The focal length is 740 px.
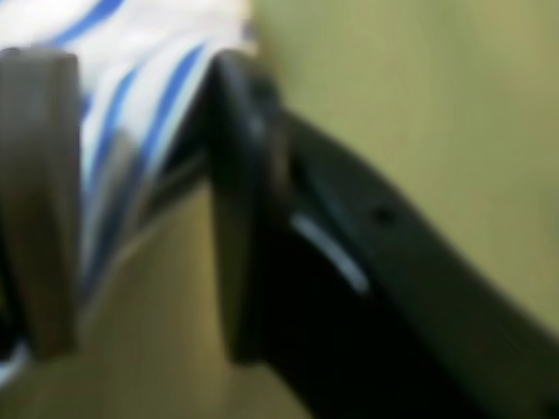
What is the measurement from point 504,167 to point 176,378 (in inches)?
3.52

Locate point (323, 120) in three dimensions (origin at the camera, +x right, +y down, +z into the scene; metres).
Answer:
(0.009, -0.021, 0.180)

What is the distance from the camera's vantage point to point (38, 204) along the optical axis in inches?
3.27

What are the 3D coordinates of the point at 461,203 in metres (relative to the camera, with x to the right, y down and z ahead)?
(0.040, -0.002, 0.179)

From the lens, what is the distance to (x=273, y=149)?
0.092m

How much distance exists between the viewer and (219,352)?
17.2cm

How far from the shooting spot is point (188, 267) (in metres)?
0.173

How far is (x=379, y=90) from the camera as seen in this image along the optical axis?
18.2cm

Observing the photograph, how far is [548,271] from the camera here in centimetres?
17.7

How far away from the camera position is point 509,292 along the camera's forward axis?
176 mm

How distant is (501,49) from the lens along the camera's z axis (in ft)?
0.605

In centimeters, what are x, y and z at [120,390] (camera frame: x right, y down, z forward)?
(-3.7, 4.2, 17.0)

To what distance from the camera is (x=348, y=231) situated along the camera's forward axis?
8.1 centimetres

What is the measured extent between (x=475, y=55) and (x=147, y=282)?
0.094m

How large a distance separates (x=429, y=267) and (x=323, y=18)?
118 mm
